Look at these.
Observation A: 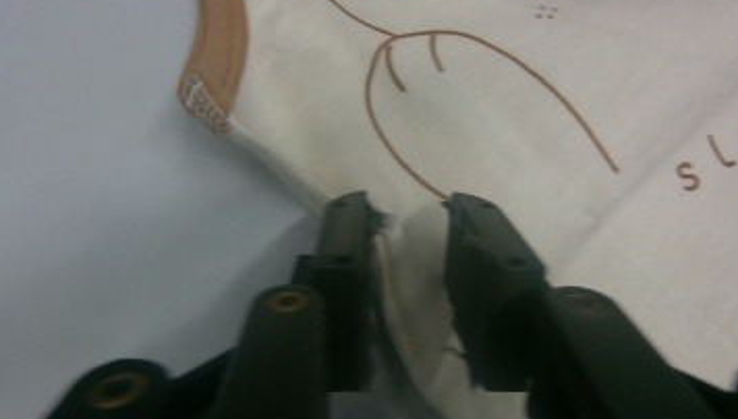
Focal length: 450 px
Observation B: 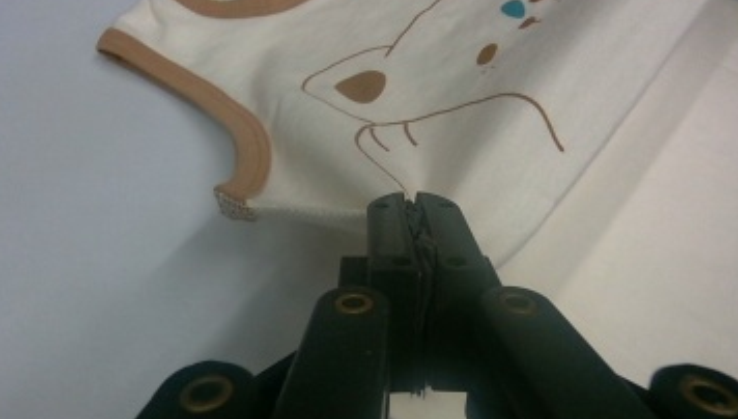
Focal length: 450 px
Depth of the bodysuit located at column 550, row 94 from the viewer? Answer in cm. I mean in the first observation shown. The camera is separated from the bodysuit located at column 550, row 94 by 12.9 cm.
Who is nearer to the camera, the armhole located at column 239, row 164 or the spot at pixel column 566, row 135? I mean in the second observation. Looking at the armhole located at column 239, row 164 and the spot at pixel column 566, row 135, what sits nearer the lens is the spot at pixel column 566, row 135.
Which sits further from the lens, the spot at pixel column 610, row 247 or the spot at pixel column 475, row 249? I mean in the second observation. Between the spot at pixel column 475, row 249 and the spot at pixel column 610, row 247, the object deeper in the scene is the spot at pixel column 610, row 247.
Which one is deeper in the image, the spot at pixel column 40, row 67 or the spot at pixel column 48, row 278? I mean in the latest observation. Between the spot at pixel column 40, row 67 and the spot at pixel column 48, row 278, the one that lies farther from the camera is the spot at pixel column 40, row 67.
